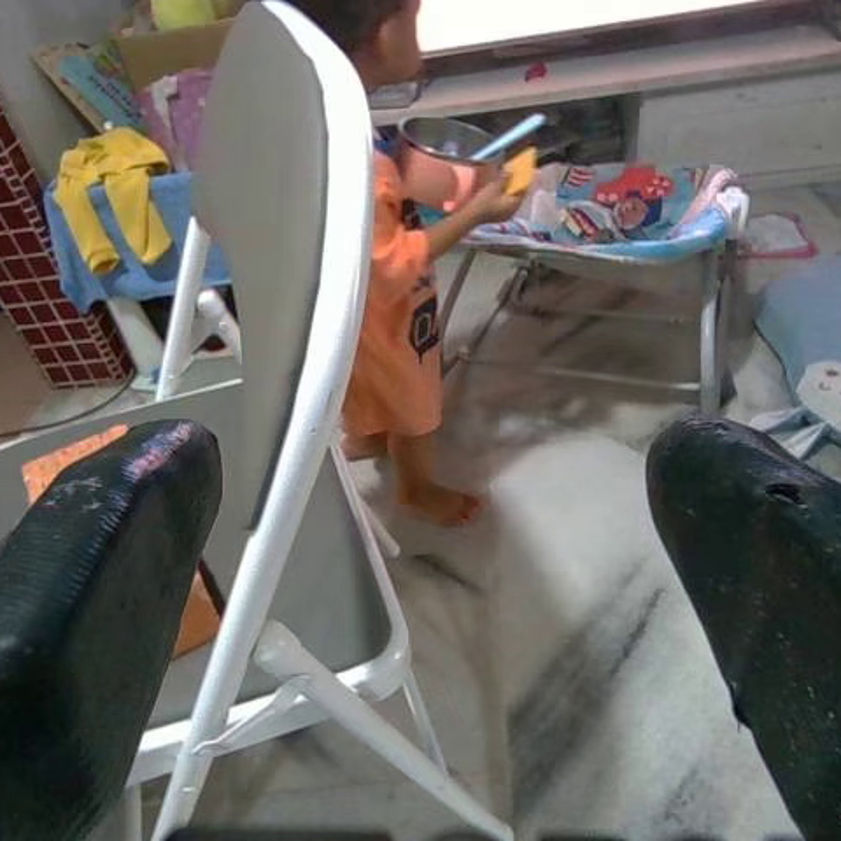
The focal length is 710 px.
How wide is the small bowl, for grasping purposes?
0.114 m
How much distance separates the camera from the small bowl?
0.809 m
